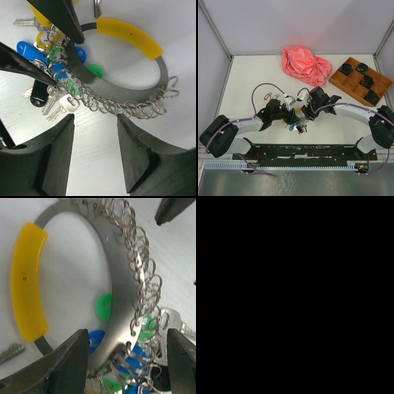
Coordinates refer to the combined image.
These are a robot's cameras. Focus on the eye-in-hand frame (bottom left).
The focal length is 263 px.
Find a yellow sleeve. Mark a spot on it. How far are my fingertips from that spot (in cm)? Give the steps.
Where the fingertips would meet: pixel (126, 334), depth ≈ 14.9 cm
Yellow sleeve: pixel (27, 280), depth ≈ 17.2 cm
Ahead = object depth - fingertip depth = 17.2 - 14.9 = 2.3 cm
Right of the fingertips ≈ -6.5 cm
Down from the fingertips ≈ -3.2 cm
Distance = sqrt(ahead^2 + right^2 + down^2) = sqrt(2.3^2 + (-6.5)^2 + (-3.2)^2) = 7.6 cm
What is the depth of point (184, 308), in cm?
22.0
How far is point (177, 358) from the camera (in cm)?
11.2
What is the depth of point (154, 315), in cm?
20.7
